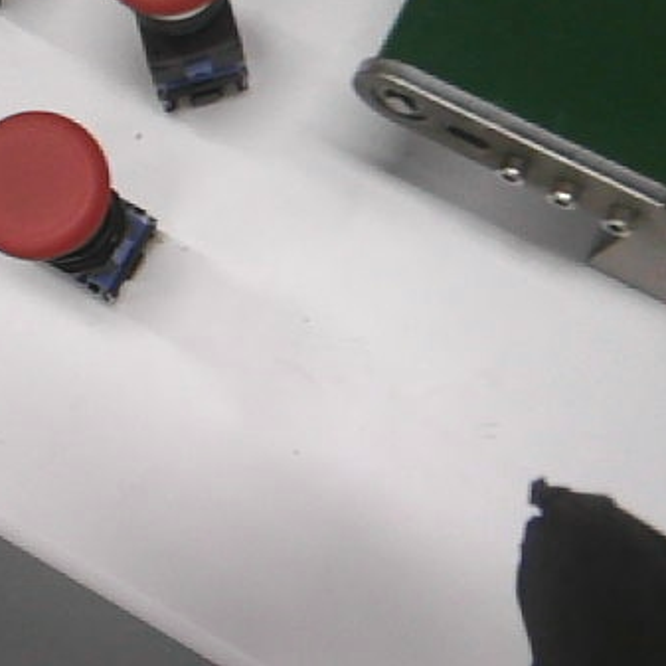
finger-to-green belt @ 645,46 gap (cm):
19
